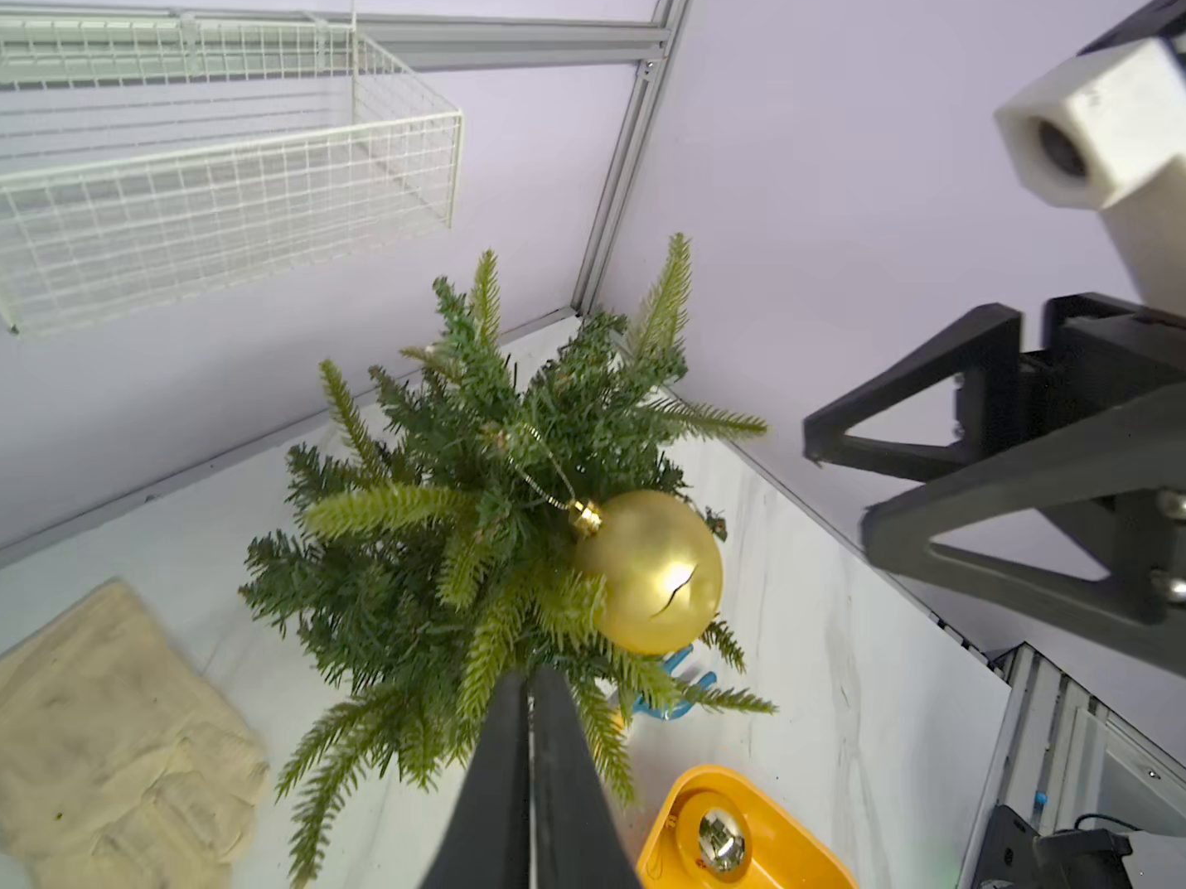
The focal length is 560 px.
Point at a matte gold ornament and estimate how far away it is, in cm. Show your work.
Position in the image: (651, 571)
Opposite edges: (603, 589), (718, 549)
Span in the image = √((718 − 603)² + (589 − 549)²) = 122 px
Actual span ≈ 4.6 cm
Depth = focal length × actual span / span in the image = 560 × 4.6 / 122 = 21.1 cm
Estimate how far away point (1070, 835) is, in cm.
39.4
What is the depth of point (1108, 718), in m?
0.616
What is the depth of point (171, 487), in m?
0.579
